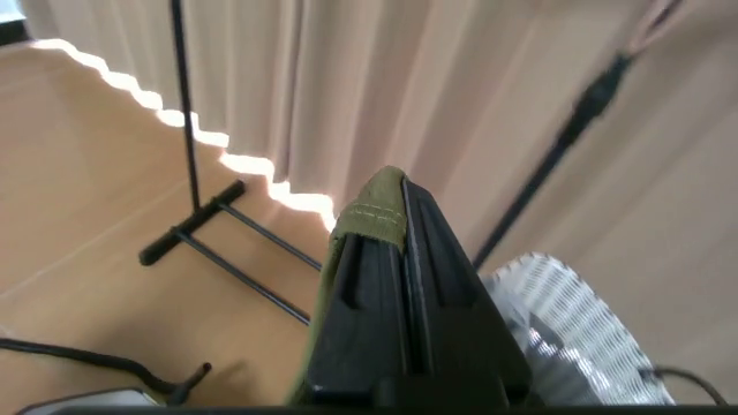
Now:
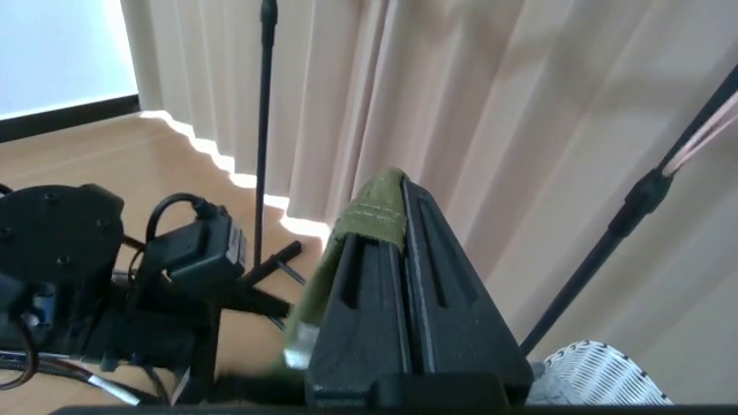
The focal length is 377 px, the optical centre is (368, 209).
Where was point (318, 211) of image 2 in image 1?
[260, 146]
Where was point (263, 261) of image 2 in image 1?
[203, 204]
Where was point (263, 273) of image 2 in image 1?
[204, 217]
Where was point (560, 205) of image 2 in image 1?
[507, 124]
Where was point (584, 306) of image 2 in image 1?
[528, 223]
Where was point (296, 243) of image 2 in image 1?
[239, 183]
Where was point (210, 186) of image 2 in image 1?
[135, 125]
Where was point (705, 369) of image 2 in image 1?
[630, 270]
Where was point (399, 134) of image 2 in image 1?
[339, 54]
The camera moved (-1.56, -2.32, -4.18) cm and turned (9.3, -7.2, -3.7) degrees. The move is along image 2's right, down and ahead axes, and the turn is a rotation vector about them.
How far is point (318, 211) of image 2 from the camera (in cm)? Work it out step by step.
In image 1: (260, 146)
Lens distortion: small
Without the rotation = (260, 146) rotated by (-9.3, 7.2, 3.7) degrees = (313, 204)
Disparity in y = 204 − 211 = -7 px, too small to triangulate
Estimated depth ≈ 128.5 cm
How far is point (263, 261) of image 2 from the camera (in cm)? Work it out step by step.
In image 1: (203, 204)
Lens distortion: small
Without the rotation = (203, 204) rotated by (-9.3, 7.2, 3.7) degrees = (254, 256)
Disparity in x = 254 − 263 = -9 px, too small to triangulate
Estimated depth ≈ 125.0 cm
